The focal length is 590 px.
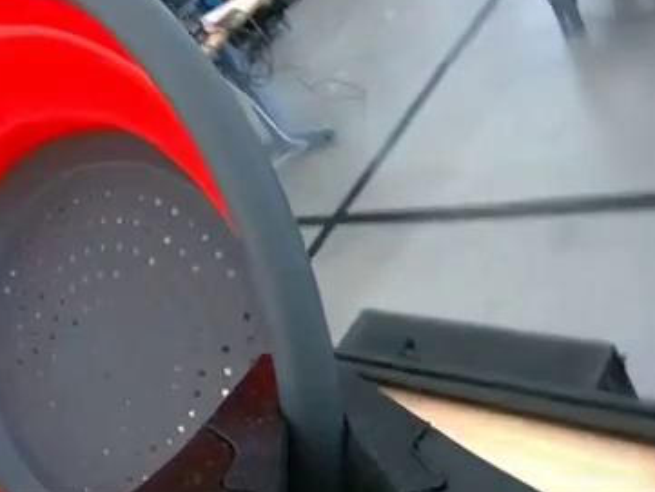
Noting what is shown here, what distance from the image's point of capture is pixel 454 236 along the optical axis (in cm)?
201.6

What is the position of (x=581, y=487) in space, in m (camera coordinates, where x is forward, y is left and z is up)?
(0.350, -0.142, -0.137)

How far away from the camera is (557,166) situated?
201.5cm

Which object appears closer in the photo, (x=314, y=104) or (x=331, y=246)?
(x=331, y=246)

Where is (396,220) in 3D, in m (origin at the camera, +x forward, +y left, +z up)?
(2.259, -0.244, 0.092)

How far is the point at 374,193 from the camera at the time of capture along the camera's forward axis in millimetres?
2458

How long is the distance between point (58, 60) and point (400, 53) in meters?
3.48

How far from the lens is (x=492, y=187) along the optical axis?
6.878 ft

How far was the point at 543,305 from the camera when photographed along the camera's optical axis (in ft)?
5.31

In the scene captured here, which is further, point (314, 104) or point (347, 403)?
point (314, 104)

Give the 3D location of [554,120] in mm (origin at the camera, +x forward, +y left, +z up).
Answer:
(2212, -775, 433)

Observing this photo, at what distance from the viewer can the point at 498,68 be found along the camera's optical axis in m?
2.70

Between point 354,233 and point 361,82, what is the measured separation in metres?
1.37

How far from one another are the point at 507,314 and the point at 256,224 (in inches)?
65.29

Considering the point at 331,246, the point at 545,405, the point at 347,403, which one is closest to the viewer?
the point at 347,403

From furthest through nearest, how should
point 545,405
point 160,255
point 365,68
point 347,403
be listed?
point 365,68, point 545,405, point 160,255, point 347,403

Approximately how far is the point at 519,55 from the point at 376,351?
8.170ft

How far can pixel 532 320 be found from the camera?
1603 millimetres

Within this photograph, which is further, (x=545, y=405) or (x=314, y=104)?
(x=314, y=104)

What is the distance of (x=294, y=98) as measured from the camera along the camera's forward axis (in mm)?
3790

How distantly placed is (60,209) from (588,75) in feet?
8.02

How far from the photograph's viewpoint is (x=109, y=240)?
159 mm

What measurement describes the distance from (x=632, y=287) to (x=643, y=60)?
1.04 m
